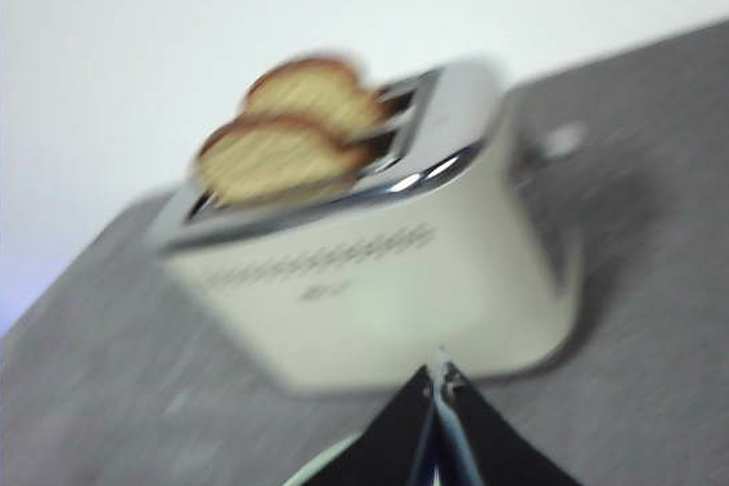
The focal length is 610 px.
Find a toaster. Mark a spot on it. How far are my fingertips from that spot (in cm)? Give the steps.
Where the fingertips would meet: at (438, 379), depth ~ 13.4 cm
Toaster: at (342, 285), depth ~ 36.8 cm
Forward = object depth - fingertip depth = 36.8 - 13.4 = 23.4 cm
Right of the fingertips ~ -5.8 cm
Down from the fingertips ~ -1.2 cm
Total distance = sqrt(forward**2 + right**2 + down**2) = sqrt(23.4**2 + (-5.8)**2 + (-1.2)**2) = 24.1 cm
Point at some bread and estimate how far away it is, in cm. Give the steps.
Position in the image: (253, 159)
Opposite edges: (196, 165), (362, 147)
Size in the image = sqrt((362 - 196)**2 + (165 - 147)**2) = 167 px
Physical size ~ 10.2 cm
Depth = focal length * physical size / size in the image = 610 * 10.2 / 167 = 37.3 cm
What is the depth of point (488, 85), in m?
0.360
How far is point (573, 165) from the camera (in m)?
0.593
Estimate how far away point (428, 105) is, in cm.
36.8
